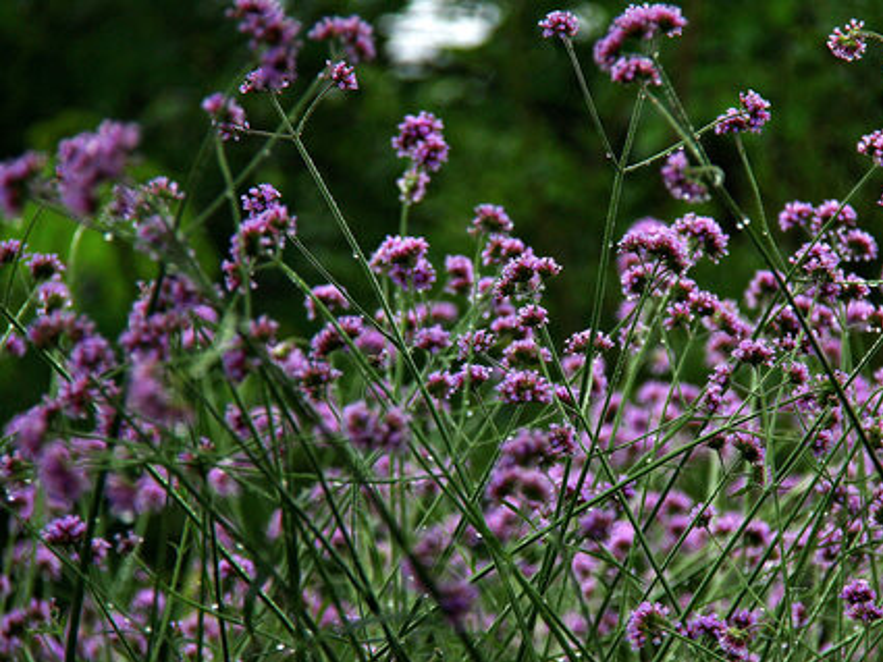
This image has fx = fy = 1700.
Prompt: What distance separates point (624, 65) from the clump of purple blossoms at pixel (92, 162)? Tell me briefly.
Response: Close to 31.2 cm.

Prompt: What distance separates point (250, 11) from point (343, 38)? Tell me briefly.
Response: Close to 10.1 cm.

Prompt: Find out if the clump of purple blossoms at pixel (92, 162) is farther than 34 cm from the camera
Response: yes

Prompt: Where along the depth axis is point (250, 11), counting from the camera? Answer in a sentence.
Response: It's roughly 76.7 cm from the lens.

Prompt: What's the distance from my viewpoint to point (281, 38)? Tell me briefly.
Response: Somewhere near 75.3 cm.

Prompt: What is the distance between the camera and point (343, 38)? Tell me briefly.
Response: Looks like 86.3 cm.

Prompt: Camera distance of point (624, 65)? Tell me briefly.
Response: Estimated at 90.0 cm.

